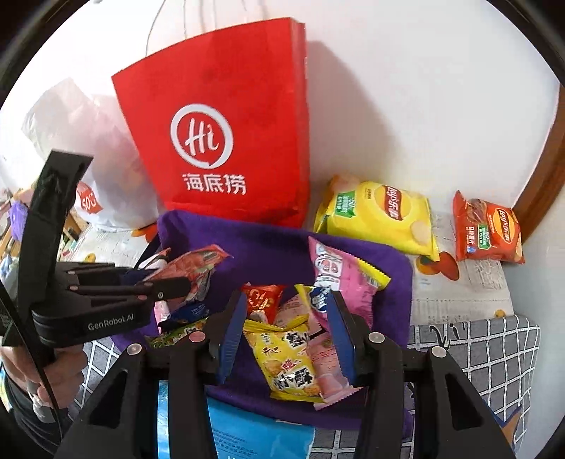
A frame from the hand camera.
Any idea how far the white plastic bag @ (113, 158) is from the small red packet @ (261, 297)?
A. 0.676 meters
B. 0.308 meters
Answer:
B
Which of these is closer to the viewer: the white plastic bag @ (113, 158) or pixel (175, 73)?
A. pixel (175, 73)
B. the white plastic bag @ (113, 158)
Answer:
A
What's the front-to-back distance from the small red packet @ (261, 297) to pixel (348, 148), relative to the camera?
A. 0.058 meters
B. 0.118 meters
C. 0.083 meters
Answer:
C
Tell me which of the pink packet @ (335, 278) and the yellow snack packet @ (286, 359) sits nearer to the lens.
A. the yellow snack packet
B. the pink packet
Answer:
A
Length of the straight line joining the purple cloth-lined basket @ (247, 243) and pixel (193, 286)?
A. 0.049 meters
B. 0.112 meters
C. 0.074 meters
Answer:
B
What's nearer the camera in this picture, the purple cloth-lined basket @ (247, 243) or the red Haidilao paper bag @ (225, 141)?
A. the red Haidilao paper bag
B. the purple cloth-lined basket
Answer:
A
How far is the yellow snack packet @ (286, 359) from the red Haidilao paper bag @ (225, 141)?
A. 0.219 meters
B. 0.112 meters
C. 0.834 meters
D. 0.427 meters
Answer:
A
